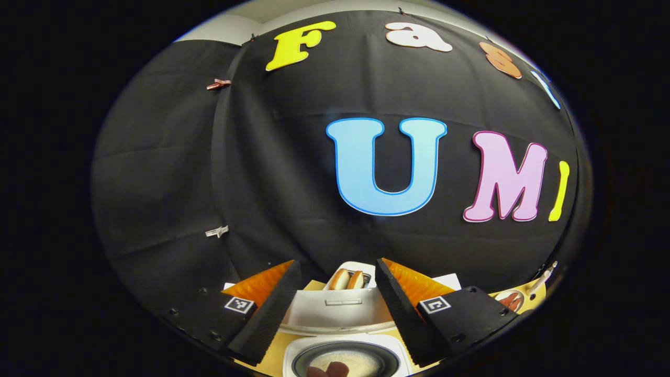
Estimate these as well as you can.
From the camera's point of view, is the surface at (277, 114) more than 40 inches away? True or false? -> false
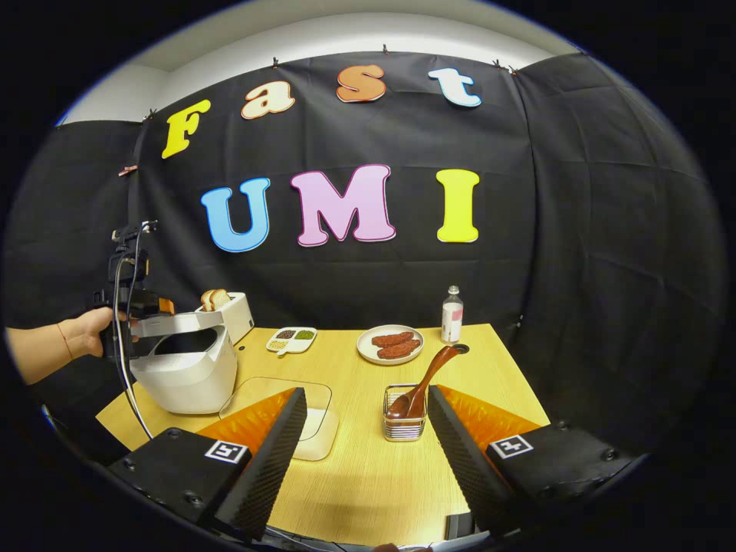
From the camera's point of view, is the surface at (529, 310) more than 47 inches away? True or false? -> false
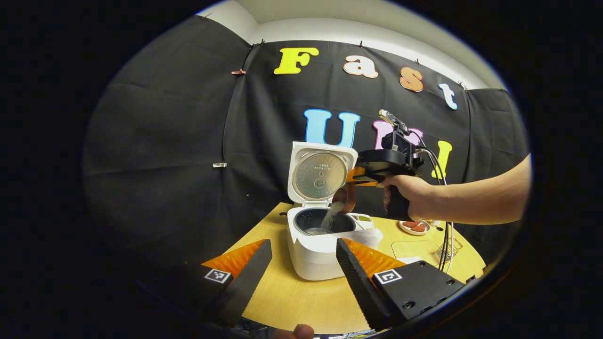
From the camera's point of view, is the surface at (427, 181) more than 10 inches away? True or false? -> true
